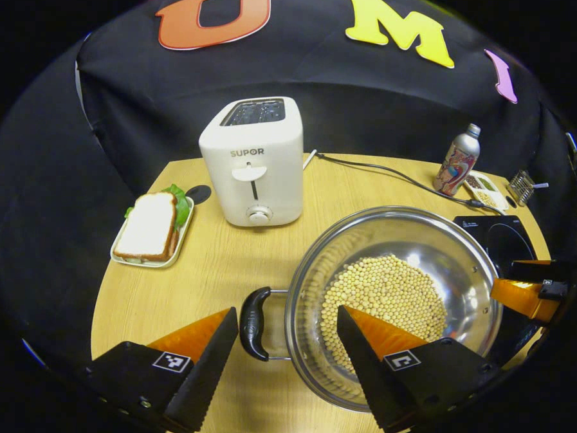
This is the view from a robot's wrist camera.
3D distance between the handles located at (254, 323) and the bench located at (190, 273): 0.14 m
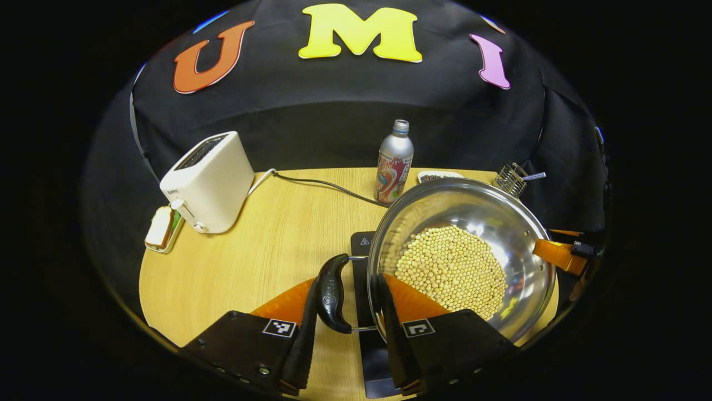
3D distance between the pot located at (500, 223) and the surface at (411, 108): 0.45 m
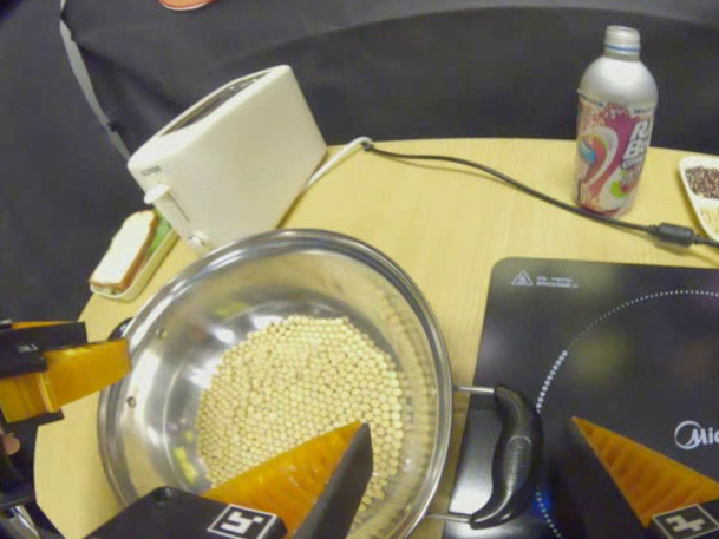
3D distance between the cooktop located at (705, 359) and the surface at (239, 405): 0.32 m
